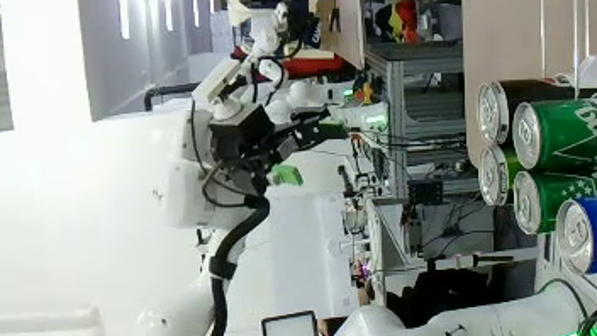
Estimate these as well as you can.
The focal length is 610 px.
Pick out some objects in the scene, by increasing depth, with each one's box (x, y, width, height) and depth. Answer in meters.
black and green can: [477, 80, 118, 64]; 0.510 m
green can: [478, 144, 43, 61]; 0.530 m

